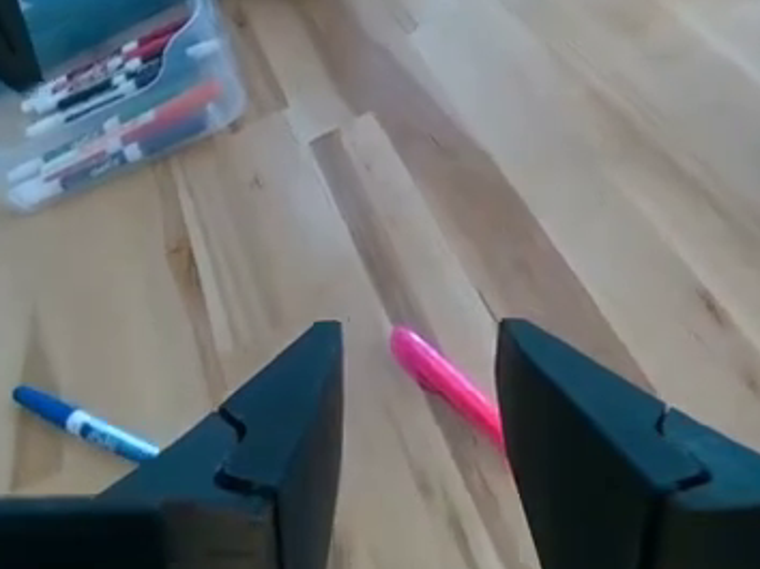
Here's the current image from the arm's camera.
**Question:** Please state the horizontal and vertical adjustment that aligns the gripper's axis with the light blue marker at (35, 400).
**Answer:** left 7.3 inches, down 6.3 inches

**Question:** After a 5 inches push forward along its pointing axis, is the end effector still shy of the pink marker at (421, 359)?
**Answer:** yes

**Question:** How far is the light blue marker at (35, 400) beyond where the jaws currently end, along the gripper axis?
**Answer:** approx. 8.6 inches

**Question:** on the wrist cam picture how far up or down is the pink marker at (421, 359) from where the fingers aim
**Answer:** down 4.4 inches

